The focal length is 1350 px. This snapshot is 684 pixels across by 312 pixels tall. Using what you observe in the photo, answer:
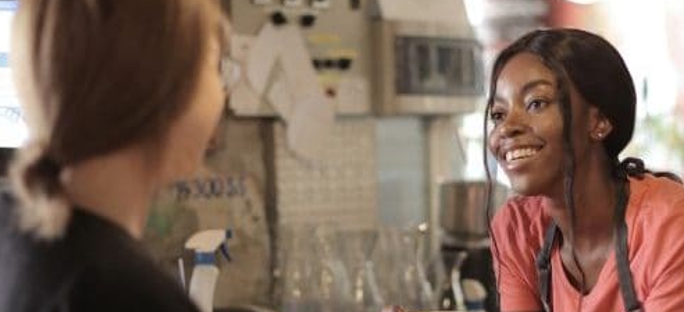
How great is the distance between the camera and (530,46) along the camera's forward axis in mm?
2571

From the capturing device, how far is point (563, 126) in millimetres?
2502

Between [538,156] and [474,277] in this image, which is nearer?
[538,156]

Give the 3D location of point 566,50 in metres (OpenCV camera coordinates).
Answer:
(0.42, -0.20, 2.53)

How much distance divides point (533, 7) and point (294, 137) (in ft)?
9.29

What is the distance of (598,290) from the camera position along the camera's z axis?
8.27ft

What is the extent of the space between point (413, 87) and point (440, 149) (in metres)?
0.33

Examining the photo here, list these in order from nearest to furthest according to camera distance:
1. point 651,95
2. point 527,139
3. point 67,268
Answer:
point 67,268 < point 527,139 < point 651,95

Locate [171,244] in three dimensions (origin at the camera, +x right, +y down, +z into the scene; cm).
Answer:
(-50, 26, 400)

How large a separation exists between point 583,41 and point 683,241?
433 millimetres

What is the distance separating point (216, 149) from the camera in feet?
13.5

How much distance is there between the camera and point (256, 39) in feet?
13.9

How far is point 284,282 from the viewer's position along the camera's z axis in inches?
160

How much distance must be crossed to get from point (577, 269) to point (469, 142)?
2.71 meters

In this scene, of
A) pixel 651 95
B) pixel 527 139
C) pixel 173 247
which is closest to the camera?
pixel 527 139

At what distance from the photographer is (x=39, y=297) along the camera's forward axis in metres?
1.27

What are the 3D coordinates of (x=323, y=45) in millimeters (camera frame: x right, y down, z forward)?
(-61, -361, 4427)

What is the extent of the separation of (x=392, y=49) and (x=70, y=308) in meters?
3.41

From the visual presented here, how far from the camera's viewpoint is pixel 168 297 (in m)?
1.29

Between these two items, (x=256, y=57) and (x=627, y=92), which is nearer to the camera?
(x=627, y=92)

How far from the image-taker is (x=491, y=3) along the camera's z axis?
6766 mm

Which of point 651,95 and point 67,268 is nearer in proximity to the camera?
point 67,268

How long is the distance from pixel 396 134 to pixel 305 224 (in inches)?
23.9
